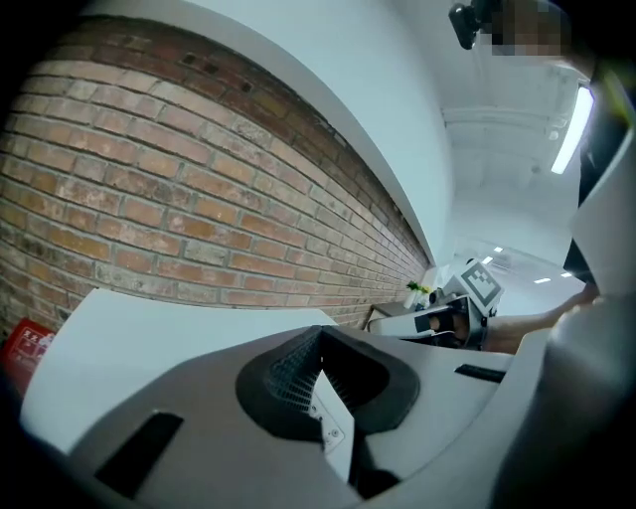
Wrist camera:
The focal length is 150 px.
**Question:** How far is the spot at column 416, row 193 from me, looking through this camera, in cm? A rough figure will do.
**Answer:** 76

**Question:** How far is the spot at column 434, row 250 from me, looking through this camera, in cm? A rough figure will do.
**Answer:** 161

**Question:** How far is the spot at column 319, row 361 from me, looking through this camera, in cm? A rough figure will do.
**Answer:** 10

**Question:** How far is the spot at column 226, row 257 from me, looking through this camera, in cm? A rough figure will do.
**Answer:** 38

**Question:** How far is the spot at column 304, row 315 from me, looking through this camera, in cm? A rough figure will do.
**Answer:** 57

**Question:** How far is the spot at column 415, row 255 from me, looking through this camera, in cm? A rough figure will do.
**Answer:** 154

